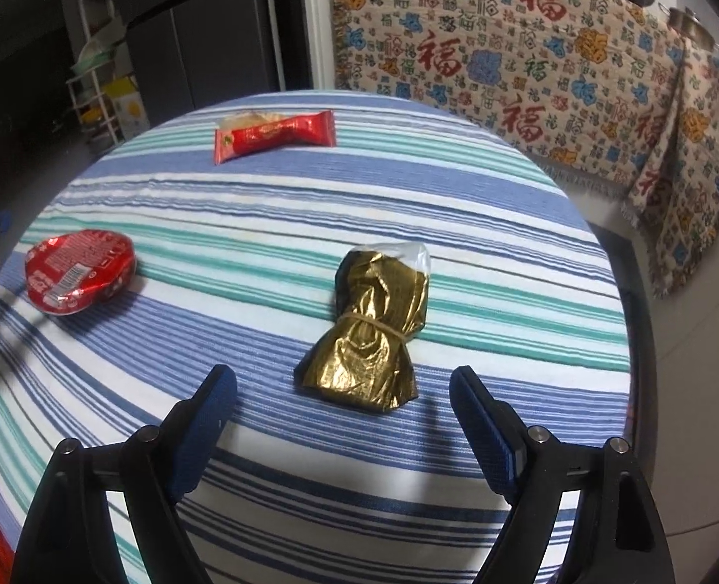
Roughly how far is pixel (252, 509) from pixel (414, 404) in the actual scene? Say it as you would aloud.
nine centimetres
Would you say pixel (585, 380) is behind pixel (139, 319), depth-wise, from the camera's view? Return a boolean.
false
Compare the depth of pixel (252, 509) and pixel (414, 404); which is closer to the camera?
pixel (252, 509)
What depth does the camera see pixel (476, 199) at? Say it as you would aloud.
twenty-four centimetres
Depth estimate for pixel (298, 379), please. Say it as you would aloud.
fifteen centimetres
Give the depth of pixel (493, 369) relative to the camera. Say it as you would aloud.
fifteen centimetres
